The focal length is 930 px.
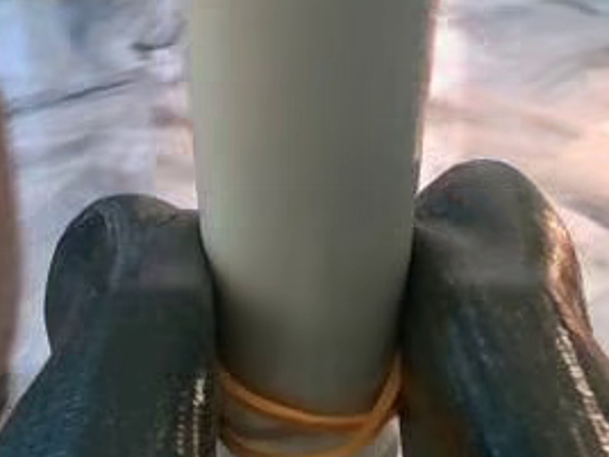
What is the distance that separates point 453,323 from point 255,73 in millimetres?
25

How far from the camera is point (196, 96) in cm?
7.6

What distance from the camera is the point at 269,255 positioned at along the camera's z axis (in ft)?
0.263

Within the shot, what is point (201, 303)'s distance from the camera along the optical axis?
0.263 feet

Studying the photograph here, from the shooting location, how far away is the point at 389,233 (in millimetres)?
81

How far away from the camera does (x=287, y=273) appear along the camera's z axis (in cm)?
8.1

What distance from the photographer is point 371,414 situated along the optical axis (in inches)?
3.65

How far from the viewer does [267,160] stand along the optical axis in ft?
0.243

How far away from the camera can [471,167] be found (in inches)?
4.09

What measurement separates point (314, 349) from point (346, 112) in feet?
0.083

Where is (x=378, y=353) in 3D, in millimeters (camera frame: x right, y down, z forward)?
(7, 12, 89)

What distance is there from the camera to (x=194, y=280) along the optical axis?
3.23 inches

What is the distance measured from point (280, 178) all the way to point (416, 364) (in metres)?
0.020

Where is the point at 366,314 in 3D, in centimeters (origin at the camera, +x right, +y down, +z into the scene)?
(0.6, 0.8, 8.6)

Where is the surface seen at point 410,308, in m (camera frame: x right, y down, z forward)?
(0.010, 0.007, 0.087)
